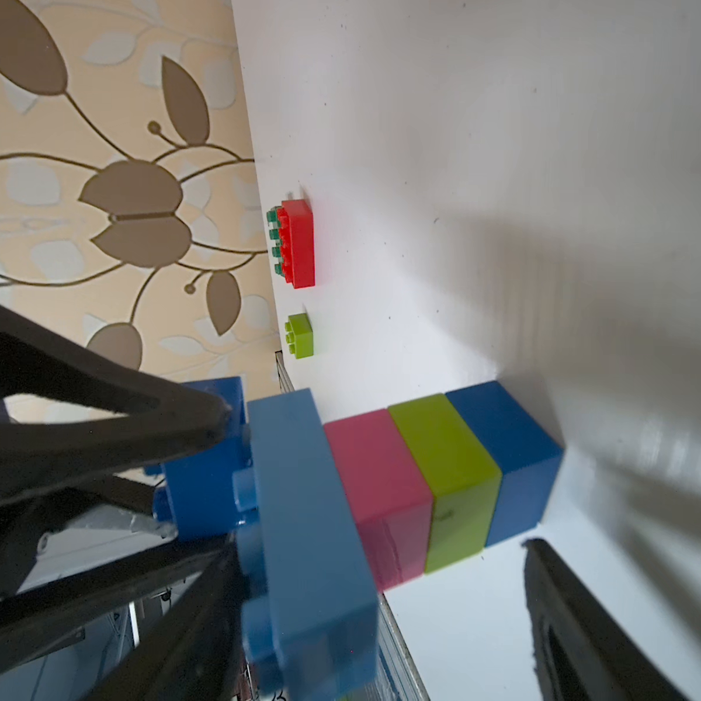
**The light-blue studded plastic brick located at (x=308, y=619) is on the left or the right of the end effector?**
Compared with the jaws, the light-blue studded plastic brick located at (x=308, y=619) is off to the left.

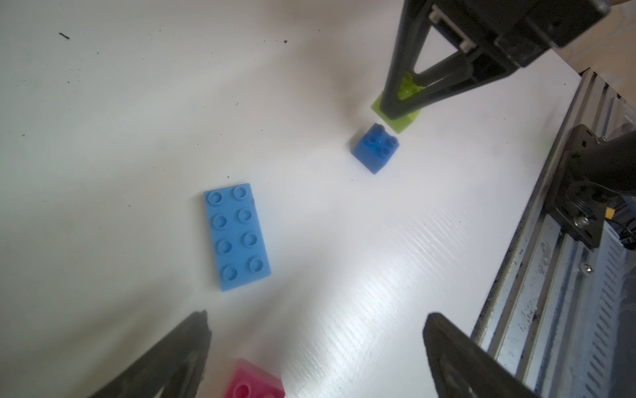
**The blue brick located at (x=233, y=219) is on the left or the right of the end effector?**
Compared with the jaws, the blue brick located at (x=233, y=219) is off to the left.

